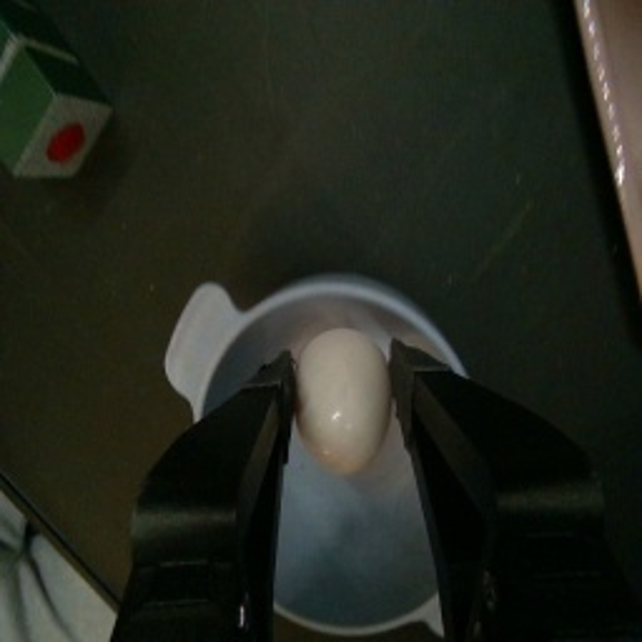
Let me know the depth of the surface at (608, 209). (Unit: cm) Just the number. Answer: 20
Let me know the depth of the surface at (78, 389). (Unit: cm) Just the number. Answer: 25
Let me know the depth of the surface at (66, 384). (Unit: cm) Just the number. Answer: 25
